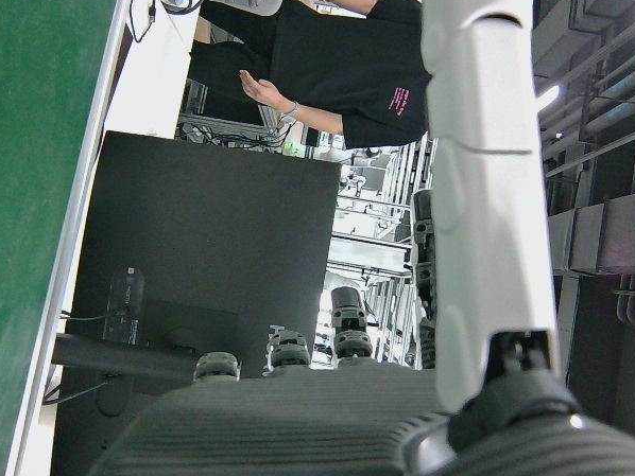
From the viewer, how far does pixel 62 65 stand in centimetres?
21.4

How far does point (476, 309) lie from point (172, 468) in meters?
0.05

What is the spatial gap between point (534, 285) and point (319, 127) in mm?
1881

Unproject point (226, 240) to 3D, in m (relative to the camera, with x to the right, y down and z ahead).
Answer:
(-0.115, 0.003, 0.625)

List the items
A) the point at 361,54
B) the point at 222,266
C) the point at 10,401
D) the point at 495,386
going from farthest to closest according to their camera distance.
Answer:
1. the point at 361,54
2. the point at 222,266
3. the point at 10,401
4. the point at 495,386

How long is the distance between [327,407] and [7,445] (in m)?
0.21

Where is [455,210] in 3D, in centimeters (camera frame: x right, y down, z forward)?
(2.1, -0.4, 7.4)

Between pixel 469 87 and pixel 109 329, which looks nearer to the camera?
pixel 469 87

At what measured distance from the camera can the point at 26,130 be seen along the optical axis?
0.646 ft

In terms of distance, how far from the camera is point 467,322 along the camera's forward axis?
0.228ft

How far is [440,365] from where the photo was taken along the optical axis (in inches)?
2.94

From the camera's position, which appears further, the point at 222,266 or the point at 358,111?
the point at 358,111

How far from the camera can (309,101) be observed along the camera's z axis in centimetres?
186.5

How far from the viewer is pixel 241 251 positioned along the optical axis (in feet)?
2.04

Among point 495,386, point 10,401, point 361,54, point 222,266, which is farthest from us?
point 361,54

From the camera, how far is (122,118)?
0.89 m

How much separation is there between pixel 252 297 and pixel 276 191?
138 millimetres

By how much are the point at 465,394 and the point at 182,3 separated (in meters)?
1.16

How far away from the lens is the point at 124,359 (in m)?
0.54

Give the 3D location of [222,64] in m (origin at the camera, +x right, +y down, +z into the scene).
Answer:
(-0.362, -0.663, 1.883)

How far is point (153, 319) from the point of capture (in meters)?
0.63

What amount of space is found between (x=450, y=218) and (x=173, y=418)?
0.06m

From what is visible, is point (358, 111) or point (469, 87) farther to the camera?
point (358, 111)
